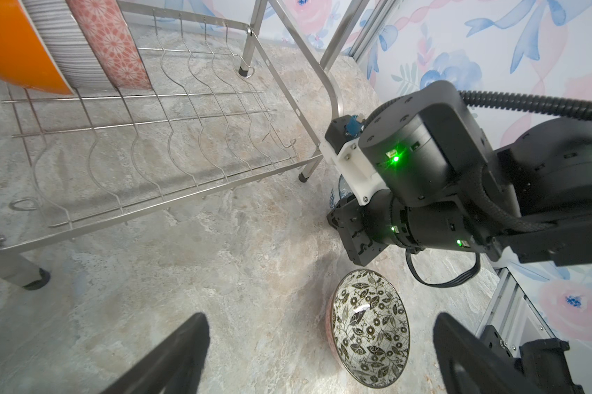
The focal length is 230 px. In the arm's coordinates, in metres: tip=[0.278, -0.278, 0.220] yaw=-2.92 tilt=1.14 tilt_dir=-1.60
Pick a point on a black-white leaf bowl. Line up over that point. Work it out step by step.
Black-white leaf bowl: pixel (367, 319)
Spot straight below the gripper: (227, 351)
Gap right in the image ~ 0.179 m
Gap up in the image ~ 0.036 m
Image right, in the arm's axes = (cos(yaw), sin(yaw)) = (cos(-2.92), sin(-2.92)) = (-0.976, -0.220)
Image up, in the arm's axes = (-sin(yaw), cos(yaw)) = (0.220, -0.976)
Move = gap right * image right + gap up * image up = 0.179 * (-0.976, -0.220) + 0.036 * (0.220, -0.976) = (-0.167, -0.075) m
Goal = tip + move = (0.278, -0.278) + (-0.167, -0.075) = (0.111, -0.353) m
Length of the move = sqrt((-0.167)**2 + (-0.075)**2) = 0.183 m
Lined up to begin with (within 0.02 m)? 0.183 >= 0.02, so no
